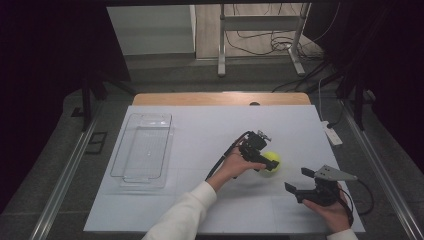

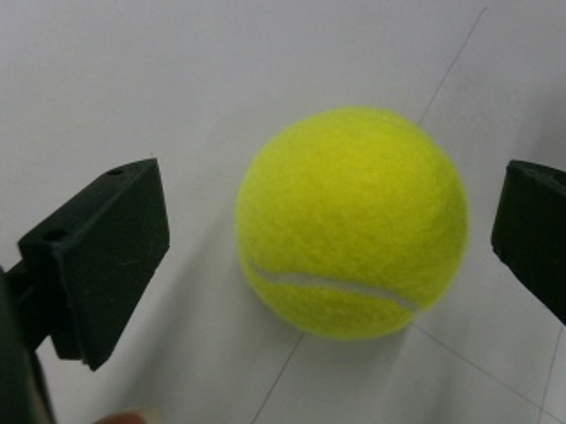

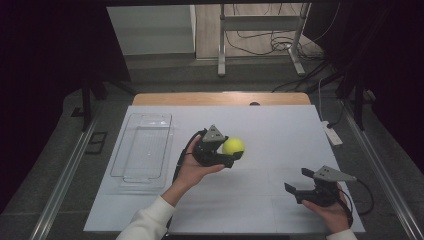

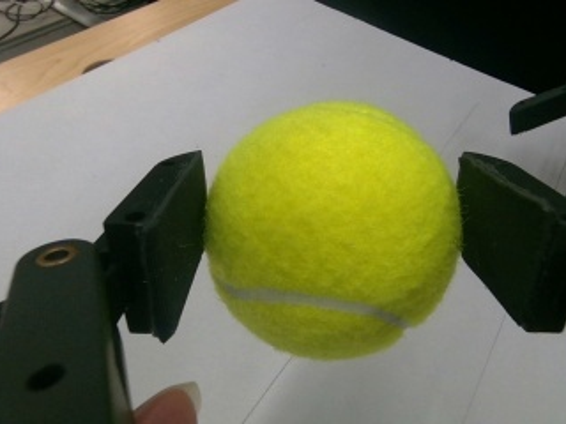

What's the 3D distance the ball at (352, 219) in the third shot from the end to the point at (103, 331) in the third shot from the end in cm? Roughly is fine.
Straight line: 5cm.
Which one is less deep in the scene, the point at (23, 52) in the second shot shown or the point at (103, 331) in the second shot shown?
The nearer one is the point at (103, 331) in the second shot shown.
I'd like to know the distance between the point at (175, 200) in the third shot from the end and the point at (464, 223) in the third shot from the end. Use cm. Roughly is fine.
Just about 10cm.
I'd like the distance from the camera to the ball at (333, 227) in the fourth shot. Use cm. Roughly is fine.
That's 7cm.
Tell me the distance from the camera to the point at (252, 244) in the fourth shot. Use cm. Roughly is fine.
Maybe 7cm.
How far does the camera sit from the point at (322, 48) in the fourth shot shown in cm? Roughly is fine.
Maybe 42cm.
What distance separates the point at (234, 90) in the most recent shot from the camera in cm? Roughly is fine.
Close to 36cm.
